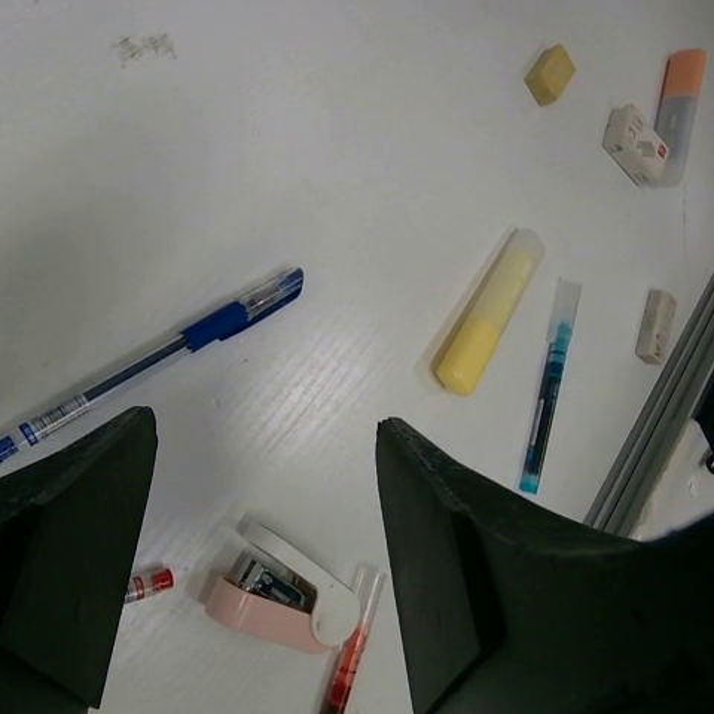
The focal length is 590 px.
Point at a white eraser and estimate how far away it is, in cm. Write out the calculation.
Location: (631, 145)
Endpoints: (610, 115), (661, 176)
Apparent size = √((661 - 610)² + (176 - 115)²) = 80 px
Physical size ≈ 5.9 cm
Distance from the camera = focal length × physical size / apparent size = 590 × 5.9 / 80 = 43.5 cm
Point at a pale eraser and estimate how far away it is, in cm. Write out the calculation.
Location: (656, 326)
Endpoints: (649, 364), (664, 291)
Apparent size = √((664 - 649)² + (364 - 291)²) = 75 px
Physical size ≈ 5.7 cm
Distance from the camera = focal length × physical size / apparent size = 590 × 5.7 / 75 = 44.8 cm
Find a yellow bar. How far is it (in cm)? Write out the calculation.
Location: (487, 313)
Endpoints: (470, 301), (508, 320)
Apparent size = √((508 - 470)² + (320 - 301)²) = 42 px
Physical size ≈ 2.4 cm
Distance from the camera = focal length × physical size / apparent size = 590 × 2.4 / 42 = 33.7 cm
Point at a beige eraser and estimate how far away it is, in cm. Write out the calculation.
Location: (549, 72)
Endpoints: (536, 61), (564, 89)
Apparent size = √((564 - 536)² + (89 - 61)²) = 40 px
Physical size ≈ 2.5 cm
Distance from the camera = focal length × physical size / apparent size = 590 × 2.5 / 40 = 36.9 cm
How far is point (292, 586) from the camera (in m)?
0.249
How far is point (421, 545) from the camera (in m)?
0.099
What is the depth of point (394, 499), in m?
0.122
